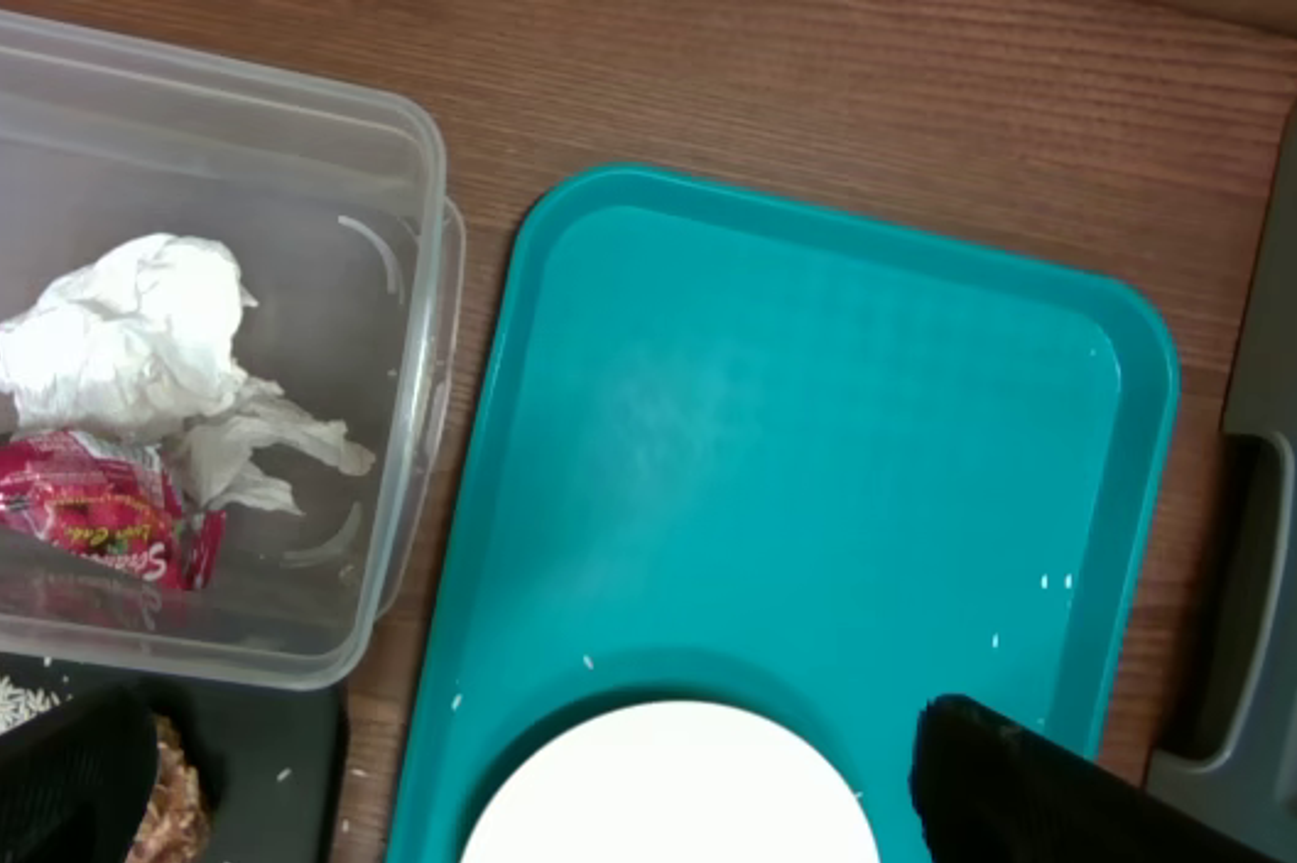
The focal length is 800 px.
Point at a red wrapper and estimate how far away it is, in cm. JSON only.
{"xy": [30, 501], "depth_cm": 28.9}
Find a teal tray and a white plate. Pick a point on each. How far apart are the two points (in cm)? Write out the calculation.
Teal tray: at (805, 442), depth ≈ 35.7 cm
White plate: at (658, 798), depth ≈ 35.3 cm
Offset in the image plane ≈ 17.1 cm
Depth offset = 35.7 - 35.3 = 0.4 cm
Total distance = √(offset in the image plane² + depth offset²) = √(17.1² + 0.4²) = 17.1 cm
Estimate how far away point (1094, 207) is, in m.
0.365
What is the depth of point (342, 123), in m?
0.253
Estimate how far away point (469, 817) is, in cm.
35.2
